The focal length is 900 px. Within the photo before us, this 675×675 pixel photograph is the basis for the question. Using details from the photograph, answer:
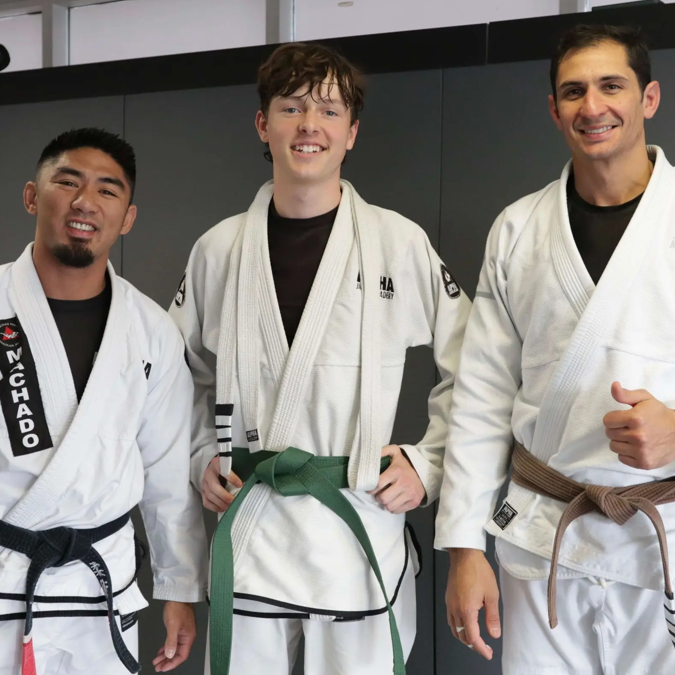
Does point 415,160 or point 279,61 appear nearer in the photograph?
point 279,61

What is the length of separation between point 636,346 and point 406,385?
83cm

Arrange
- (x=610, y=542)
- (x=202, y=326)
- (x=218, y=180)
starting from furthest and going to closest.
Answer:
1. (x=218, y=180)
2. (x=202, y=326)
3. (x=610, y=542)

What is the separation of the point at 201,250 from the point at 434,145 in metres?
0.69

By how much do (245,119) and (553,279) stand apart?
1116 mm

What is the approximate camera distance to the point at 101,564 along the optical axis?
172 cm

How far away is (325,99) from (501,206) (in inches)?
23.7

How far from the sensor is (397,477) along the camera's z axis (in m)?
1.84

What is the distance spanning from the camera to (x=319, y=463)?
1.82 meters

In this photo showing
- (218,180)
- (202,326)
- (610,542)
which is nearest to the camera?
(610,542)

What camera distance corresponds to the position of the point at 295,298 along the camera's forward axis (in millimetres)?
1914

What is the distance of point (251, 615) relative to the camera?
6.00 feet

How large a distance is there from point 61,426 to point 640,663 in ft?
3.80

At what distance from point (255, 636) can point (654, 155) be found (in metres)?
1.26

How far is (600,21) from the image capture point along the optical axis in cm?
208

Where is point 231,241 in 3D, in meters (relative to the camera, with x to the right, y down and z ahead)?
(-0.24, -0.21, 2.00)

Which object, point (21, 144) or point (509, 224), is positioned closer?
point (509, 224)

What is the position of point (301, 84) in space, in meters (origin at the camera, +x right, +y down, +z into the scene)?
(-0.07, -0.53, 1.88)

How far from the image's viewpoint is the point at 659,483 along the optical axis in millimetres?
1622

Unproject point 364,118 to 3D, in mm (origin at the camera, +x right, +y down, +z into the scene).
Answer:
(71, -574, 2362)

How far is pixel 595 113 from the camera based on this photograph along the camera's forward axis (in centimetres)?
166

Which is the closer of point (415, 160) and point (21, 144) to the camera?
point (415, 160)

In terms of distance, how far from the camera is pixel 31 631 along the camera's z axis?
1.65m
